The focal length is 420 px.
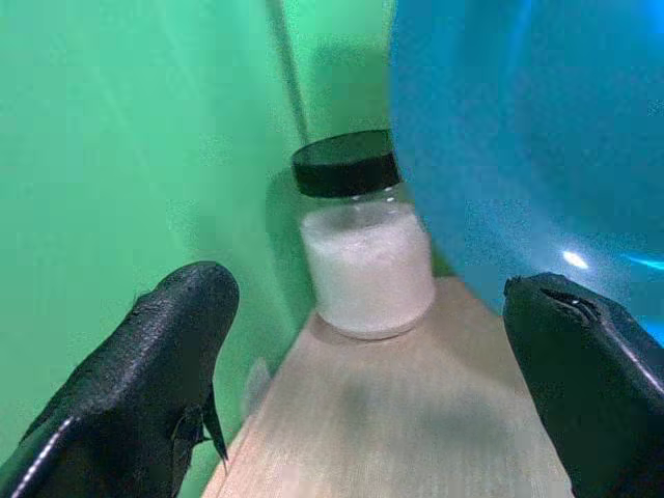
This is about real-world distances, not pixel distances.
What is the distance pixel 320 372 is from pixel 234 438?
8.1 centimetres

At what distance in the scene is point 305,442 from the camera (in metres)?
0.285

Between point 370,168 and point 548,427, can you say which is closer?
point 548,427

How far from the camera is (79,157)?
0.215 m

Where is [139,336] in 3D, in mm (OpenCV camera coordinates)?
(-31, 14, 68)

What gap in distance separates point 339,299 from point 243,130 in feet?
0.529

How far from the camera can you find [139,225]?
0.803 feet

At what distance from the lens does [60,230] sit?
205 mm

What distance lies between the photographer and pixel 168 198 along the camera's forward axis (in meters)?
0.265

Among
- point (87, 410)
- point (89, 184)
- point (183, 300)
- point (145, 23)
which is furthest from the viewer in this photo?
point (145, 23)

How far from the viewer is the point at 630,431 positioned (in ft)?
0.205

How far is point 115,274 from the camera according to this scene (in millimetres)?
230

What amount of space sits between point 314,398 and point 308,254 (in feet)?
0.389

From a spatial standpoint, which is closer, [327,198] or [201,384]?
[201,384]

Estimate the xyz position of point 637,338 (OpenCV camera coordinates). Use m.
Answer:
(0.049, 0.015, 0.068)

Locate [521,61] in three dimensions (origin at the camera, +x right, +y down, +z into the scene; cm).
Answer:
(7.9, -7.9, 17.9)

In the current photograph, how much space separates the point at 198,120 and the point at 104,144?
0.079m

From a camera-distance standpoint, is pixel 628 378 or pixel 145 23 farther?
pixel 145 23

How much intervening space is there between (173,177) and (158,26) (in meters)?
0.095

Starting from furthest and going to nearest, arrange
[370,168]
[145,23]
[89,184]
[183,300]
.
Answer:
[370,168] → [145,23] → [89,184] → [183,300]

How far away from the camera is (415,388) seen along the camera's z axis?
0.311 m

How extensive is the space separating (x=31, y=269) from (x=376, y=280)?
23.6cm

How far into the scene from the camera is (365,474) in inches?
10.10
